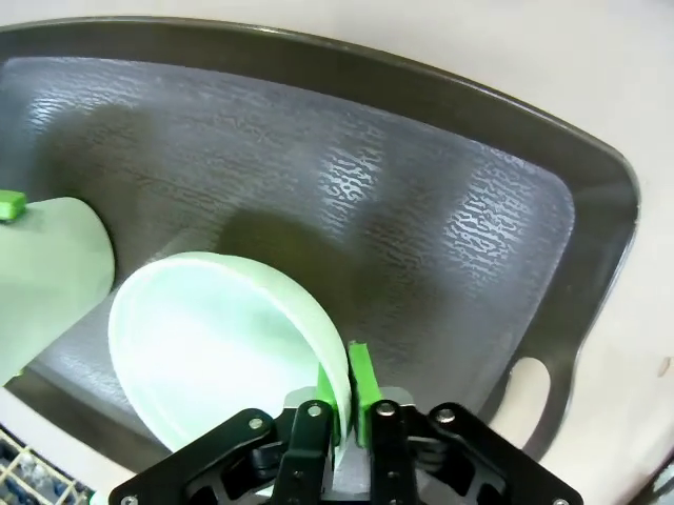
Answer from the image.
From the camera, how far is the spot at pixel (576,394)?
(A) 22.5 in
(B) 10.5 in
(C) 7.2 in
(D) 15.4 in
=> C
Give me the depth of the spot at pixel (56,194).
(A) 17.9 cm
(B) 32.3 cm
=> A
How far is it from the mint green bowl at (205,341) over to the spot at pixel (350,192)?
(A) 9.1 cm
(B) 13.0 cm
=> A
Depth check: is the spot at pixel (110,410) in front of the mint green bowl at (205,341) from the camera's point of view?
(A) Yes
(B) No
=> B
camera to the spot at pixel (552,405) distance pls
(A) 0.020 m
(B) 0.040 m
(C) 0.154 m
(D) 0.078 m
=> C
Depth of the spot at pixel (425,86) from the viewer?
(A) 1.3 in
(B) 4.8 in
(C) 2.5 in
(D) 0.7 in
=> B
